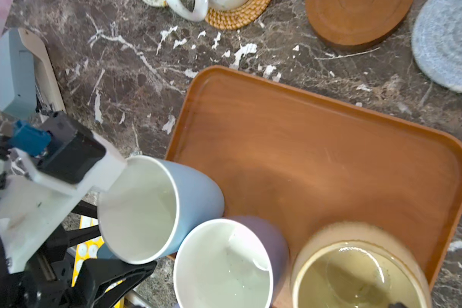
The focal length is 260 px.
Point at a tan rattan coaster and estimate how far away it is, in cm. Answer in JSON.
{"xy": [235, 18], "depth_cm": 31.3}
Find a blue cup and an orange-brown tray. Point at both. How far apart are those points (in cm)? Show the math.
Blue cup: pixel (161, 198), depth ≈ 25.5 cm
Orange-brown tray: pixel (309, 161), depth ≈ 27.5 cm
Gap in the image plane ≈ 15.4 cm
Depth gap = 27.5 − 25.5 = 2.0 cm
Total distance = √(gap in the image plane² + depth gap²) = √(15.4² + 2.0²) = 15.5 cm
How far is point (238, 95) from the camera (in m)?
0.307
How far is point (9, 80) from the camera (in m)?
0.348
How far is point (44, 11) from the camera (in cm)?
43.2
